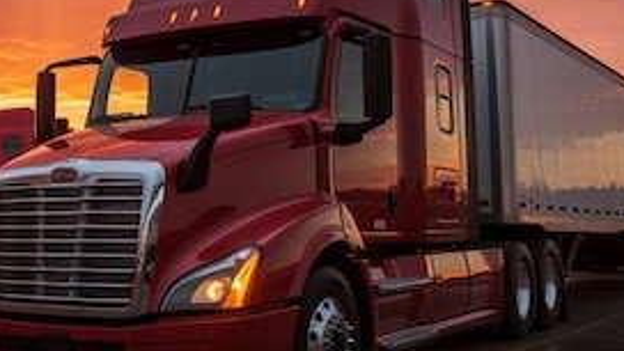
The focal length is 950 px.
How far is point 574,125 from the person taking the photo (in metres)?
14.0

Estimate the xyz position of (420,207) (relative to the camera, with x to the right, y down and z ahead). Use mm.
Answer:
(968, 283, 8672)

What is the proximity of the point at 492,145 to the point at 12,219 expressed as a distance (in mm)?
6279

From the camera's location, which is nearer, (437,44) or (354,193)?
(354,193)

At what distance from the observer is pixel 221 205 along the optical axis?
6.39m

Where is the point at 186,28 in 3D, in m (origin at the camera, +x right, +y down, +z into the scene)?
(-1.01, -1.18, 7.57)

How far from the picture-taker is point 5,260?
259 inches

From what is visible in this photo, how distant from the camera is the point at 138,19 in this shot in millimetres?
7914

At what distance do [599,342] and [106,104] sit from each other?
6738 millimetres

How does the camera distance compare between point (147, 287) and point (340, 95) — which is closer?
point (147, 287)

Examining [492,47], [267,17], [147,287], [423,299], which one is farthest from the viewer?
[492,47]

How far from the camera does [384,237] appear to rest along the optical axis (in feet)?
26.3

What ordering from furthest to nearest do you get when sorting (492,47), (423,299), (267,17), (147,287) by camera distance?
(492,47)
(423,299)
(267,17)
(147,287)

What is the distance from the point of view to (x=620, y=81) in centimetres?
1710

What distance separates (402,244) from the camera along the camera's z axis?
8532mm

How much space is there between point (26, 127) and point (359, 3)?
13.2m

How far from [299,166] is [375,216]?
1200 mm

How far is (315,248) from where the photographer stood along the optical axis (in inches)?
264

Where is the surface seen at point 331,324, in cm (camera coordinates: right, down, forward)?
(13, 107, 695)

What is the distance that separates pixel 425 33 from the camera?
8899 millimetres

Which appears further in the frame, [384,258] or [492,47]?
[492,47]

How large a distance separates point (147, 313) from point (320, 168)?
1773 millimetres

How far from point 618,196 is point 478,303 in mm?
7243
